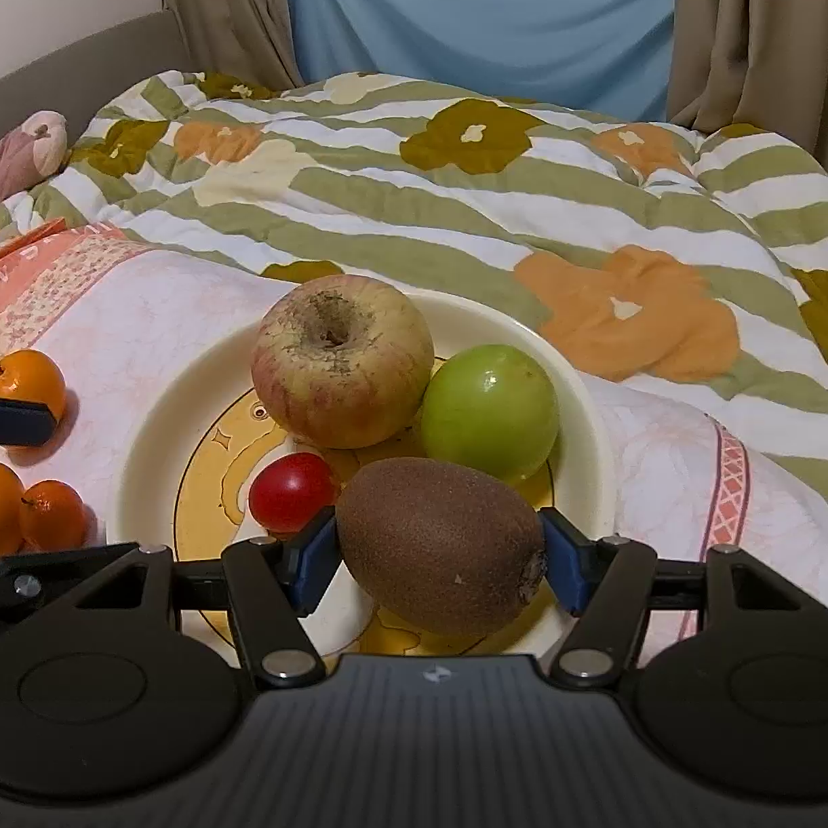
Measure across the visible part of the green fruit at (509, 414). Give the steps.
Physical size ≈ 5.1 cm
Endpoints: (427, 387), (559, 432)
Apparent size = √((559 - 427)² + (432 - 387)²) = 139 px
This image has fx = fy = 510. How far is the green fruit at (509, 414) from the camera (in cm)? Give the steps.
Depth = focal length · physical size / apparent size = 510 · 5.1 / 139 = 18.7 cm
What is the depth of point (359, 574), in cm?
12.3
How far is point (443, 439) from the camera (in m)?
0.184
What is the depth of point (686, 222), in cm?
60.8
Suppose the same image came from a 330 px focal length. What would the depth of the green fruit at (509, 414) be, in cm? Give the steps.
Depth = focal length · physical size / apparent size = 330 · 5.1 / 139 = 12.1 cm
